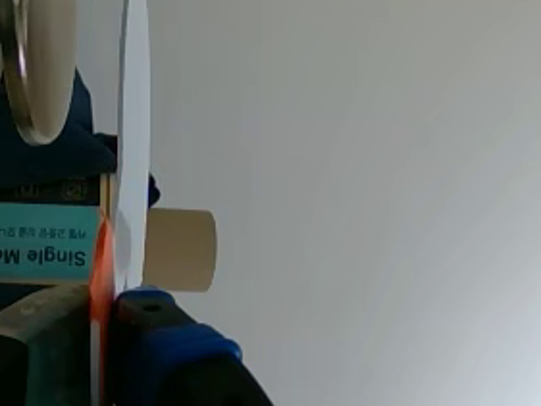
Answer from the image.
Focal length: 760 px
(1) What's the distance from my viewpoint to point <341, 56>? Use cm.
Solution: 109.0 cm
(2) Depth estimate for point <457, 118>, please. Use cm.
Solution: 115.5 cm
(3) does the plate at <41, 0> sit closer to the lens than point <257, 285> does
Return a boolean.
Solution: True
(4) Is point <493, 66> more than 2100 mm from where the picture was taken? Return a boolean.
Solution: False
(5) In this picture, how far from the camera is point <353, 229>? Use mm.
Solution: 1250 mm
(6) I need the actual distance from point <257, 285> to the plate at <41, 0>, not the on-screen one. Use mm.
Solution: 1181 mm
